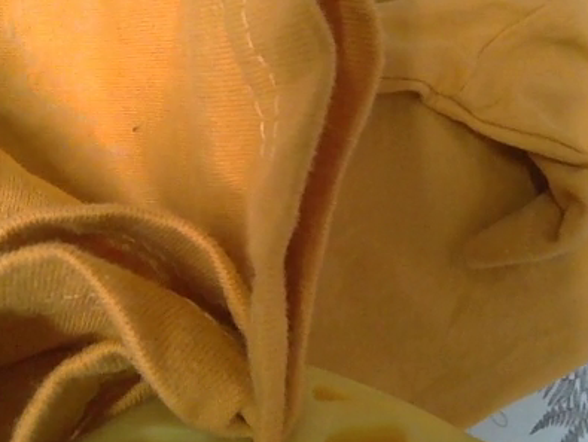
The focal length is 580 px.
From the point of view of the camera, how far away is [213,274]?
73mm

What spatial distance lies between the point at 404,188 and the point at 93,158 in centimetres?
10.6

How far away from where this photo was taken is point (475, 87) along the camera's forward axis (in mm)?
183

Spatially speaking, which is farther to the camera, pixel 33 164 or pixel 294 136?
pixel 33 164

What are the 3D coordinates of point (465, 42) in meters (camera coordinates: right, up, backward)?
(0.055, 0.057, -0.185)

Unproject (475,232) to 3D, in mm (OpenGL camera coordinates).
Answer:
(61, -4, -202)

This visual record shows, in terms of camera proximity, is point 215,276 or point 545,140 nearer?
point 215,276

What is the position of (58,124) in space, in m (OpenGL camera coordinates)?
(-0.050, 0.021, -0.120)

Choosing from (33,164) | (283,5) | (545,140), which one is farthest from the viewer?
(545,140)

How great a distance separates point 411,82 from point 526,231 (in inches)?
2.40

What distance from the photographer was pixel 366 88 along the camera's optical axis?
7.3 cm

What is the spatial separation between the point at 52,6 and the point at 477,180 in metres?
0.143

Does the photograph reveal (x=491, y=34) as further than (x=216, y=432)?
Yes

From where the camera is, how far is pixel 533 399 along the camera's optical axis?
10.19 inches

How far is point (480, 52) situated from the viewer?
186 millimetres

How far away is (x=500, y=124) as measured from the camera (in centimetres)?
18.1

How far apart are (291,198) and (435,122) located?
0.133 metres

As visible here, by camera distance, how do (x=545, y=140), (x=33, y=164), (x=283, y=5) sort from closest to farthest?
(x=283, y=5)
(x=33, y=164)
(x=545, y=140)

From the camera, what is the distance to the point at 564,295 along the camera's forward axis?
0.221m

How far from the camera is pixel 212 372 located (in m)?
0.069

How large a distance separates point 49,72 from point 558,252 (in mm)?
156

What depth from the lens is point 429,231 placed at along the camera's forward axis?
197 mm

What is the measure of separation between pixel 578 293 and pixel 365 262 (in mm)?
90
